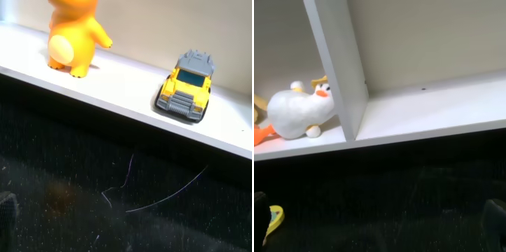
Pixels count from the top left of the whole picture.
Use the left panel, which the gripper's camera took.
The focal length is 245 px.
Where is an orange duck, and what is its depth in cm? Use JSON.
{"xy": [72, 38], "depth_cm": 31.6}
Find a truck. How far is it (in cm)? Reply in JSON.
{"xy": [186, 83], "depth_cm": 29.6}
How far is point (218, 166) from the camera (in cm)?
40.7
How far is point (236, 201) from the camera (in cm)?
34.5
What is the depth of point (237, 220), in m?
0.317
